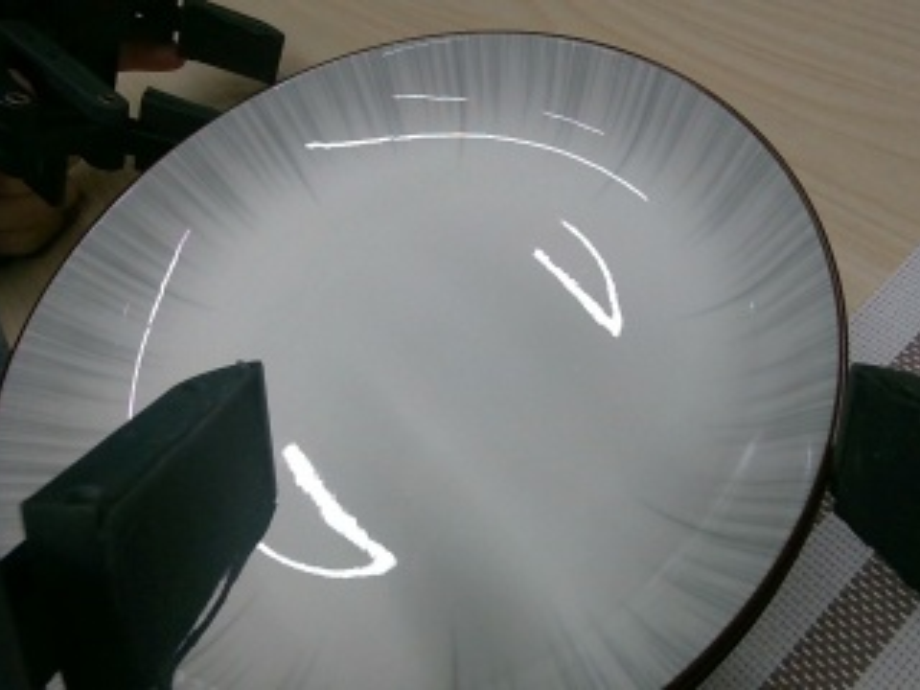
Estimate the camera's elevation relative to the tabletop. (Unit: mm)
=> 150
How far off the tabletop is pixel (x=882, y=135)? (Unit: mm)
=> 0
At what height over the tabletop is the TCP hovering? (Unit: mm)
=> 52
